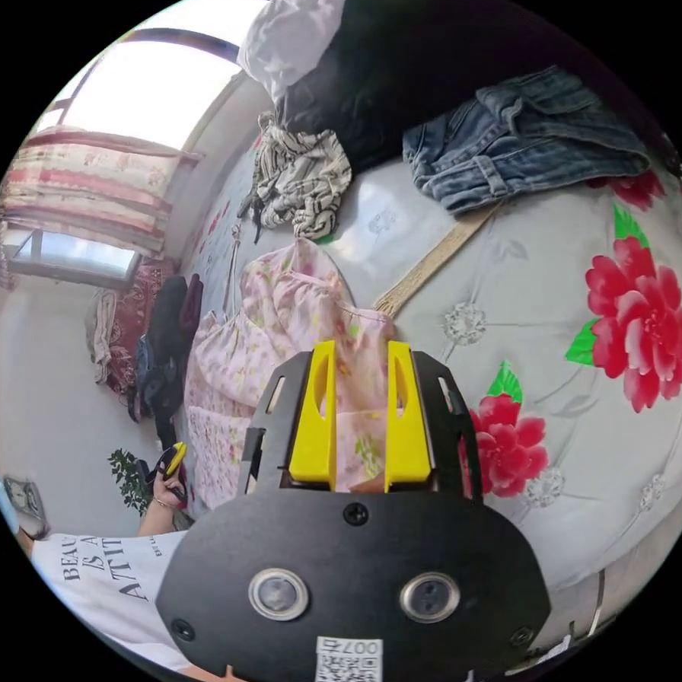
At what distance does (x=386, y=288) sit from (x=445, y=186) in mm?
111

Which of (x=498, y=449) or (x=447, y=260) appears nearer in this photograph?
(x=498, y=449)

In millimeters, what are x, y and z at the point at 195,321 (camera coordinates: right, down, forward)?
(-499, -70, 639)

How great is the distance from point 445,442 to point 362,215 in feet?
0.815

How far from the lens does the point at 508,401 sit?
117 millimetres

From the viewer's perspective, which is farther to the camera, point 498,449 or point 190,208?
point 190,208

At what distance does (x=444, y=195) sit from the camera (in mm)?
151

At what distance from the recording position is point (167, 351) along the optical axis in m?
0.611

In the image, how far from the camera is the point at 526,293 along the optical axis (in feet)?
0.384

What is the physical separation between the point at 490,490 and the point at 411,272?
7.48 inches

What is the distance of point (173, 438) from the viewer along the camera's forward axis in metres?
0.864

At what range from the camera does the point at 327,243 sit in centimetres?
26.1

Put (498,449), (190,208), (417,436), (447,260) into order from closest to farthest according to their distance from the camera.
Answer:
(417,436) → (498,449) → (447,260) → (190,208)

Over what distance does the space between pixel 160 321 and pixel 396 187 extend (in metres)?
0.769

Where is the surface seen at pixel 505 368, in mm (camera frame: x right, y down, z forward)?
(114, 18, 122)

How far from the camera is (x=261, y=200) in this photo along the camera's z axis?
38.3cm

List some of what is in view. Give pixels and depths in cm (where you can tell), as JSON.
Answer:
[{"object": "beige strip", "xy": [431, 266], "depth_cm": 16.9}, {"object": "skirt", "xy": [279, 320]}, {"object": "striped garment", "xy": [302, 173], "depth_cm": 29.0}]

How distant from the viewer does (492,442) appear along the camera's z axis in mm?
118
